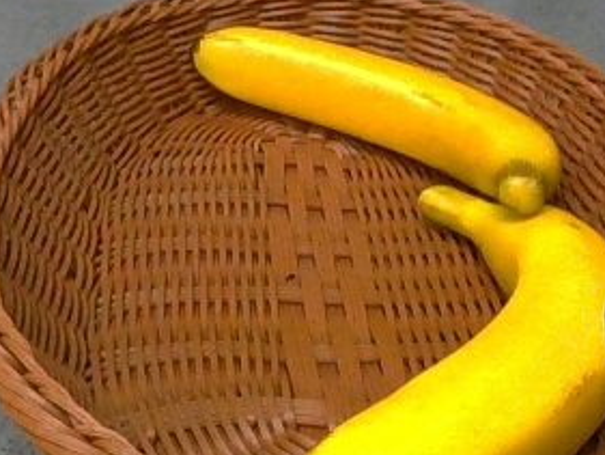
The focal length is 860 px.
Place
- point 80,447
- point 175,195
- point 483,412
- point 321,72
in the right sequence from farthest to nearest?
point 321,72 > point 175,195 > point 483,412 > point 80,447

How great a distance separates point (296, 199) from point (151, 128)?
8.4 centimetres

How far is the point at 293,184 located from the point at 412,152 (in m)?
0.055

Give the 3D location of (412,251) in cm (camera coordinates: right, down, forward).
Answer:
(4.3, 0.9, 35.9)

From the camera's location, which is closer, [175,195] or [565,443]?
[565,443]

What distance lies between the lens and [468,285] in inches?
13.58

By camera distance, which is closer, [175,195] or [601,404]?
[601,404]

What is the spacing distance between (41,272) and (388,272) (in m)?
0.134

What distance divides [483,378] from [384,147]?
0.177 m

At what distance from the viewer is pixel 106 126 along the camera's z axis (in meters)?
0.386

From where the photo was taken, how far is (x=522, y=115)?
0.375 metres

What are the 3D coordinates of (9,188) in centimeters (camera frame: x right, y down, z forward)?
(-10.5, -1.3, 29.8)

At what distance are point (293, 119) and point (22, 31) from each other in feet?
0.727

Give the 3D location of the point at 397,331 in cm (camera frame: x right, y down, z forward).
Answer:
(3.3, 3.6, 32.1)

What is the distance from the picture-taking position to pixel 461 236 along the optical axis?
1.211 feet

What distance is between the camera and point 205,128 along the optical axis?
421mm

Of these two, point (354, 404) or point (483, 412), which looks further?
point (354, 404)

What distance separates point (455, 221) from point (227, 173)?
103mm

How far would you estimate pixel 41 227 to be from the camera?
0.314 meters

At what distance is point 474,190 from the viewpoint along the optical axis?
38.8 cm

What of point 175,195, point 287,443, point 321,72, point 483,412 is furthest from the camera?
point 321,72

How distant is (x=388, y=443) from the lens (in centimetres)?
23.7

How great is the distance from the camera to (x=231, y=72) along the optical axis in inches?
16.35
